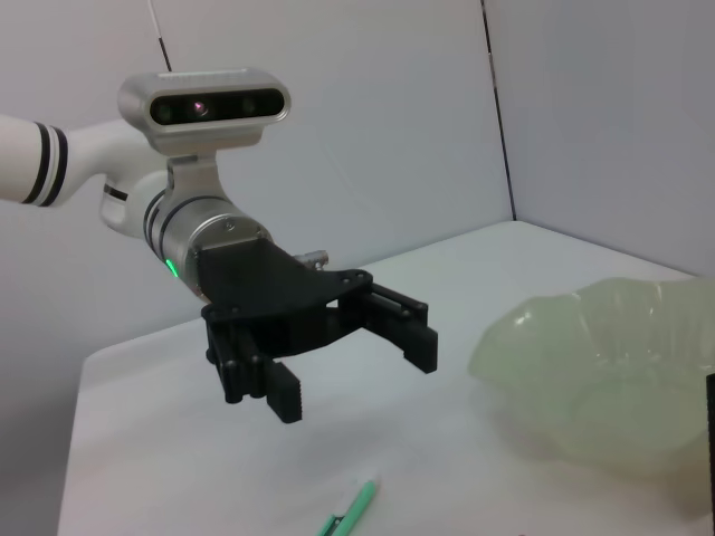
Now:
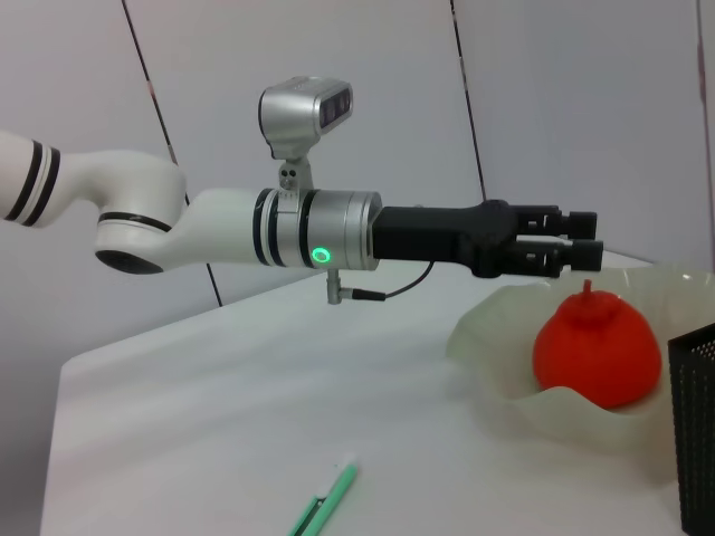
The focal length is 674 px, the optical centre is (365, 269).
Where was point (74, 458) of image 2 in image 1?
[91, 458]
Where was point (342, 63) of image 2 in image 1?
[369, 57]
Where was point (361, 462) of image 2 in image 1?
[381, 479]
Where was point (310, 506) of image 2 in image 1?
[327, 523]
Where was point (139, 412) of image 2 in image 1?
[157, 412]
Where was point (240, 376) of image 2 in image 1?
hidden
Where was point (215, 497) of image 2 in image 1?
[231, 508]
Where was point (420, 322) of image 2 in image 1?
[443, 328]
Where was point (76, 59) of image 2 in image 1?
[101, 51]
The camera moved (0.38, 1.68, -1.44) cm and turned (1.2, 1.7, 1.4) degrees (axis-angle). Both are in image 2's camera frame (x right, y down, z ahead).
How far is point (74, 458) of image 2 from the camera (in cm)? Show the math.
Same point in image 1: (91, 458)
Lens distortion: small
With the camera's turn undone = (91, 458) rotated by (-1.2, -1.7, -1.4) degrees = (71, 483)
Parallax in y = 483 − 458 = 25 px
Pixels from centre = 483 − 269 = 214 px
Depth = (focal length × move down − pixels from centre × move ahead) / parallax = (674 × 1.68 − 214 × (-1.44)) / 25 = (1132.32 − (-308.16)) / 25 = 1440.48 / 25 = 57.6 cm
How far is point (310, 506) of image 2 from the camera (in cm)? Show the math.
Same point in image 1: (327, 523)
Lens distortion: small
With the camera's turn undone = (327, 523) rotated by (-1.2, -1.7, -1.4) degrees = (313, 541)
Parallax in y = 541 − 506 = 35 px
Pixels from centre = 541 − 269 = 272 px
Depth = (focal length × move down − pixels from centre × move ahead) / parallax = (674 × 1.68 − 272 × (-1.44)) / 35 = (1132.32 − (-391.68)) / 35 = 1524 / 35 = 43.5 cm
